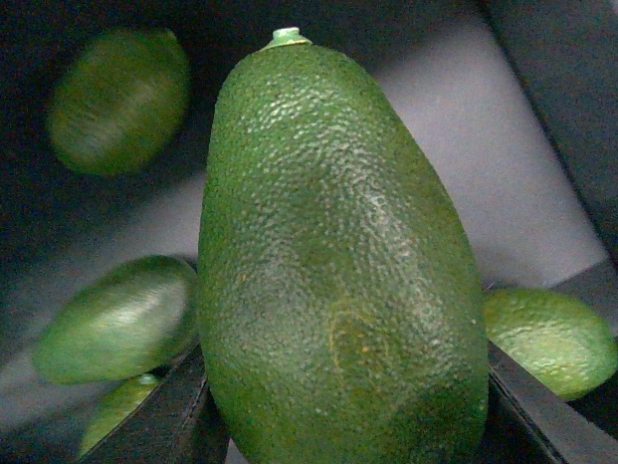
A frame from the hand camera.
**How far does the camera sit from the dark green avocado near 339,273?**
Estimated at 0.059 m.

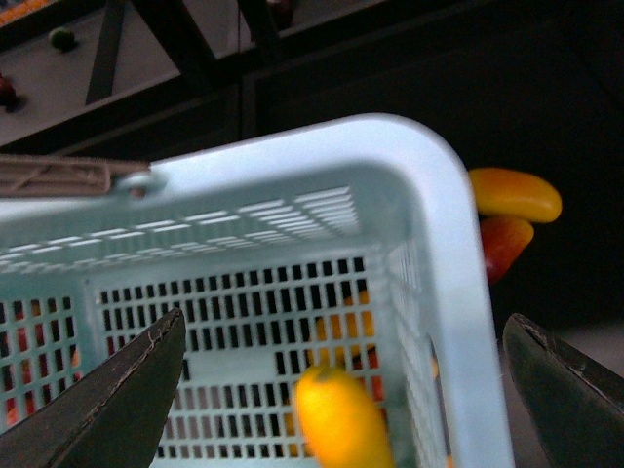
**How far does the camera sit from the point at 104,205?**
Estimated at 0.168 m.

